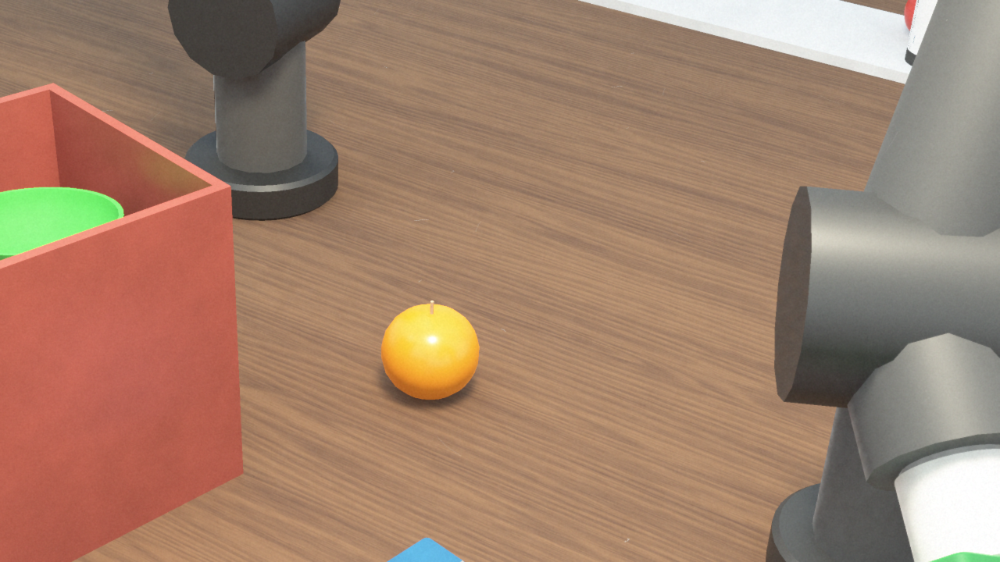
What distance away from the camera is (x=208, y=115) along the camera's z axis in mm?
1495

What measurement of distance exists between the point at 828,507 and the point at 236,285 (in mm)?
539

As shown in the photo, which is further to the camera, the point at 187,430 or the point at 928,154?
the point at 187,430

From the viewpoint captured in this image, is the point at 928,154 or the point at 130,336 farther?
the point at 130,336

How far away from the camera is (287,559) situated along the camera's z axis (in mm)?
934

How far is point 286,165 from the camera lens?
4.339 ft

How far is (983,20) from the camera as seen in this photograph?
583 mm

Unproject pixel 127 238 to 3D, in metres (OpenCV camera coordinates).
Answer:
(-0.215, -0.025, 0.851)

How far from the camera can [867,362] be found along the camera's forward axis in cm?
57.8

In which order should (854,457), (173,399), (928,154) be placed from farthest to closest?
(173,399) > (854,457) > (928,154)

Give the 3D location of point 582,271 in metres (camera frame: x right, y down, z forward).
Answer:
(0.071, -0.008, 1.267)

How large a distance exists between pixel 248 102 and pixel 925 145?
31.55 inches

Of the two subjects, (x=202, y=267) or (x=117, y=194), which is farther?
(x=117, y=194)

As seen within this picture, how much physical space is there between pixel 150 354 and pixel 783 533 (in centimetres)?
40.9

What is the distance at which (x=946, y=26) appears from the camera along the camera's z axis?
595 millimetres

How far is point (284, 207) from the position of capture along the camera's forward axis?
1.308m

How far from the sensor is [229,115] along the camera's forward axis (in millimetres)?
1294

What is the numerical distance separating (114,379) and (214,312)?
76mm

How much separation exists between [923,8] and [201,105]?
802 millimetres

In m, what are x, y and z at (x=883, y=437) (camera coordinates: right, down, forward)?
(0.149, 0.061, 0.573)

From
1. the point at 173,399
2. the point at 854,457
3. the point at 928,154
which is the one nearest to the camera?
the point at 928,154

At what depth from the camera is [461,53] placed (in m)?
1.676

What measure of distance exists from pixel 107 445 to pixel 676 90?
0.890 m
